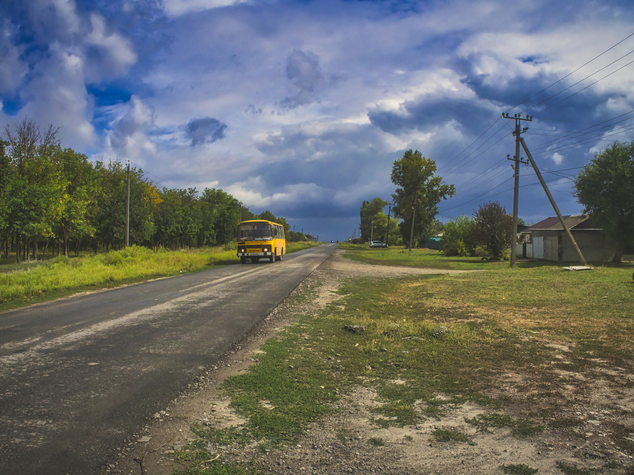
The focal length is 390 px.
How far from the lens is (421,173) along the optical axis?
203 feet

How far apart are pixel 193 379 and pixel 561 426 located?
4322mm

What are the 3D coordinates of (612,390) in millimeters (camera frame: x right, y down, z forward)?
(3559, 1846, 4660)

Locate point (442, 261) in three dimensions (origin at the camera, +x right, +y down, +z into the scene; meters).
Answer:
(12.13, 2.28, 37.34)

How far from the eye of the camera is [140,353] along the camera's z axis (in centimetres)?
637

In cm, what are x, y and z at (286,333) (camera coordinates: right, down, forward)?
(-64, 201, 812)

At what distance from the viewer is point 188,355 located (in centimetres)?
638

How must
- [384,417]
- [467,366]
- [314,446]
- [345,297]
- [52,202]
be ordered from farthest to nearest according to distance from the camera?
[52,202] > [345,297] > [467,366] > [384,417] > [314,446]

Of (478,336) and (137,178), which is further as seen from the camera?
(137,178)

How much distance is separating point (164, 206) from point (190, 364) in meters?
60.7

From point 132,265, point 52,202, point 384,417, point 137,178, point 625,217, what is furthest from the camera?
point 137,178

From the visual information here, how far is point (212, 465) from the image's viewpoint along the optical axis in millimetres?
3160

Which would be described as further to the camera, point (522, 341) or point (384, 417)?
point (522, 341)

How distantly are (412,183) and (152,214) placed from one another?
132 ft

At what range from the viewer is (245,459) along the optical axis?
326 cm

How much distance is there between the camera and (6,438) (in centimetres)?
348

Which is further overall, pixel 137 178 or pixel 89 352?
pixel 137 178

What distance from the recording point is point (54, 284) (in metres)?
14.8

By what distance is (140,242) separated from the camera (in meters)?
53.3

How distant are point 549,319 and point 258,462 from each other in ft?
27.4

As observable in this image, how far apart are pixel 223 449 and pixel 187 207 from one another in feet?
223

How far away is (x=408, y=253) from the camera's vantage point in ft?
183

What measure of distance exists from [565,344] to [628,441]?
384cm
